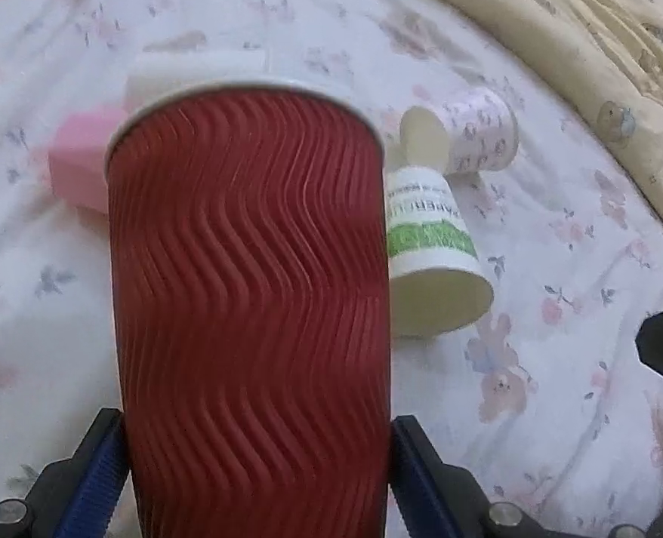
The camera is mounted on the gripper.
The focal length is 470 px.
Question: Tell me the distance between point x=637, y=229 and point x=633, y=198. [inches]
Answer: 1.8 inches

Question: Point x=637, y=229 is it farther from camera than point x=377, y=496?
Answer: yes

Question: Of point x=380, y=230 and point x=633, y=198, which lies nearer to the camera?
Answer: point x=380, y=230

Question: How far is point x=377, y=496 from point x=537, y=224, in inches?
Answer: 13.0 inches

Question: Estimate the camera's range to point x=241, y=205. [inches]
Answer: 3.6 inches

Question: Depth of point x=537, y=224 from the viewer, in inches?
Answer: 14.6 inches

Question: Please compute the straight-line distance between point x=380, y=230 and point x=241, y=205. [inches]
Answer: 1.5 inches

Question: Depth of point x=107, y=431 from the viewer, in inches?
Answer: 3.6 inches

